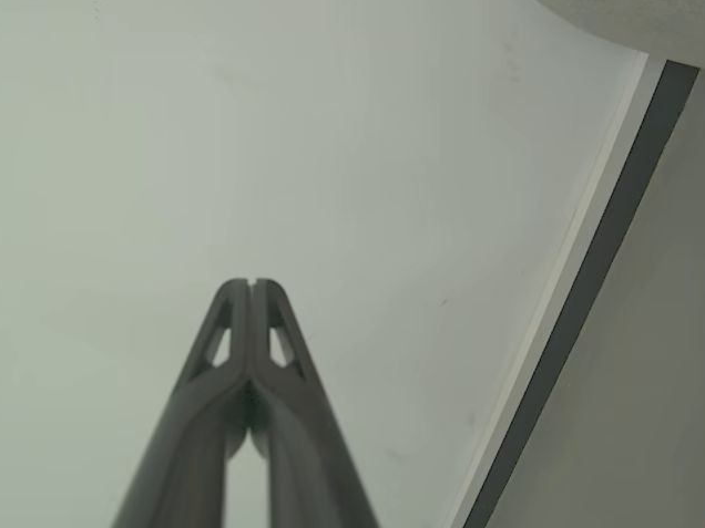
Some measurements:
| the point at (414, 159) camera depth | 60 centimetres |
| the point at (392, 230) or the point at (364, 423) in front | the point at (392, 230) |
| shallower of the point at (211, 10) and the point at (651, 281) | the point at (211, 10) |
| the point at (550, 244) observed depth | 69 centimetres |
